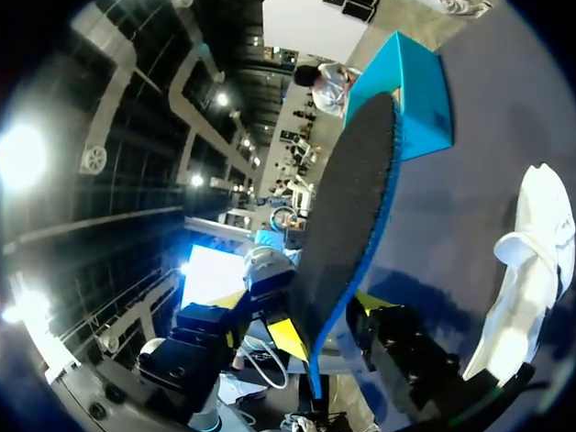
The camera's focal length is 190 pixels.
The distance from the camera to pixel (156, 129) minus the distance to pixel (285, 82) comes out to -2.31 meters.
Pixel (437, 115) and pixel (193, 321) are 0.46 meters apart.
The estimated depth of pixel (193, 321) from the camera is 0.07 meters.
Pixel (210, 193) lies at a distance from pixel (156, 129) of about 3.57 meters.
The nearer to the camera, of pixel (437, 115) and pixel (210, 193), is pixel (437, 115).
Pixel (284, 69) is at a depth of 5.95 meters.
